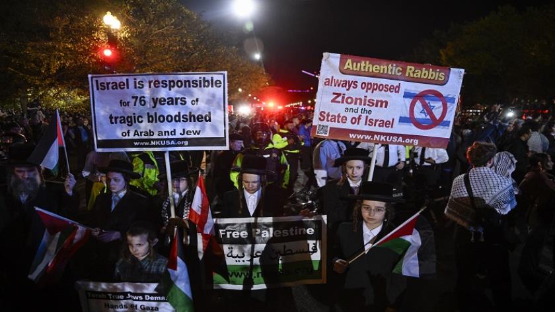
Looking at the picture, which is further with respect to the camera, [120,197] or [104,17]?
[104,17]

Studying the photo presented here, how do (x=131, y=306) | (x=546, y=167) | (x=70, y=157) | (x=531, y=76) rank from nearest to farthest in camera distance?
(x=131, y=306) < (x=546, y=167) < (x=70, y=157) < (x=531, y=76)

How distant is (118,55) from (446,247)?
8166 mm

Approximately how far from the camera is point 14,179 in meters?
4.53

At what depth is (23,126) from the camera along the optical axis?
14.2 m

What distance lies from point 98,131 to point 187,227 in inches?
58.6

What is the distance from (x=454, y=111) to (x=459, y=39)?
60.6m

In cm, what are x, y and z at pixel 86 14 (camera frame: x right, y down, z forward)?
(-803, -596, 1532)

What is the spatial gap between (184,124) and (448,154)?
24.9 ft

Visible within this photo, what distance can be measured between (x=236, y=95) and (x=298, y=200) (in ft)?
135

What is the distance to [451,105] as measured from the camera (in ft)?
13.9

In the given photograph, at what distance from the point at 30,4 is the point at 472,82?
51457 mm

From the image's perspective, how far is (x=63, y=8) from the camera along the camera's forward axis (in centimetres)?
1503

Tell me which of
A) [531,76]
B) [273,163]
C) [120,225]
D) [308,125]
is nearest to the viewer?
[120,225]

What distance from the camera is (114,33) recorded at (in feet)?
29.2

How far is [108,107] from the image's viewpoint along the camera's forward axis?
4.09 metres

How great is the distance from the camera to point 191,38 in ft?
74.9

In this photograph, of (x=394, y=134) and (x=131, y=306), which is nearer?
(x=131, y=306)

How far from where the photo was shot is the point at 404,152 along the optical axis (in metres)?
7.41

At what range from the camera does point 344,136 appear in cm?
436

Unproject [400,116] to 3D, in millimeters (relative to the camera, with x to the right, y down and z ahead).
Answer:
(1464, -471, 4336)

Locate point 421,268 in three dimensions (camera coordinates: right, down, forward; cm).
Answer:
(131, 102, 332)
